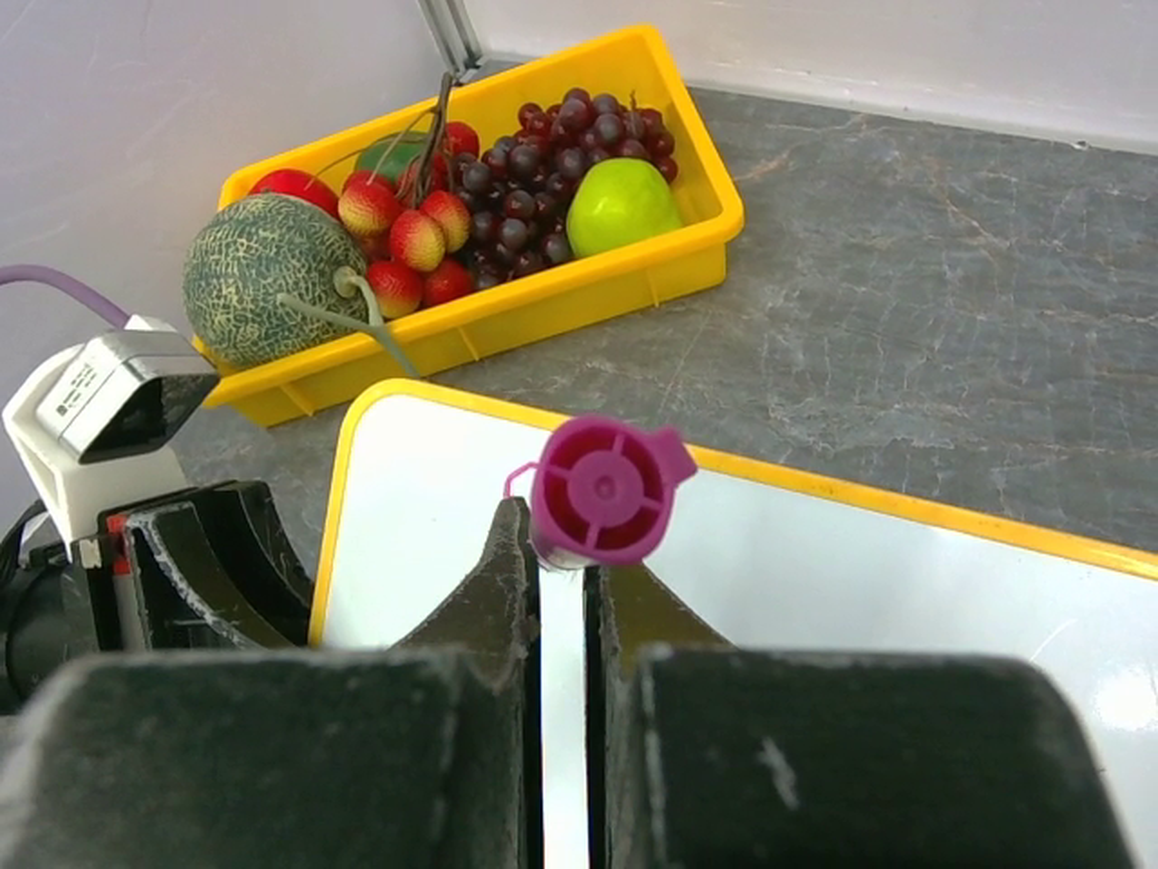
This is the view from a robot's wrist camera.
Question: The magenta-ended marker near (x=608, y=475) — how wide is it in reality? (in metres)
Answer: 0.016

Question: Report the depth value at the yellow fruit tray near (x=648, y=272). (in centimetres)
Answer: 43.4

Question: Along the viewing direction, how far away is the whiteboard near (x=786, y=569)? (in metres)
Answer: 0.190

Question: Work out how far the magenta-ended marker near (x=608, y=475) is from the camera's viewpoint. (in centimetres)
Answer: 8.1

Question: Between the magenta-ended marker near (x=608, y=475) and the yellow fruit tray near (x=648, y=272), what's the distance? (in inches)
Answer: 14.6

